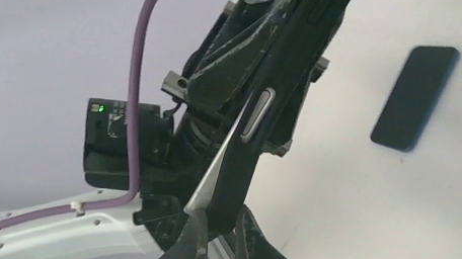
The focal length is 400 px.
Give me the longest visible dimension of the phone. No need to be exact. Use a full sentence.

Measured end to end, the phone is approximately 15 centimeters.

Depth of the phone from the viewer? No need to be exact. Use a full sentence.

Judging by eye, the phone is 51 centimeters from the camera.

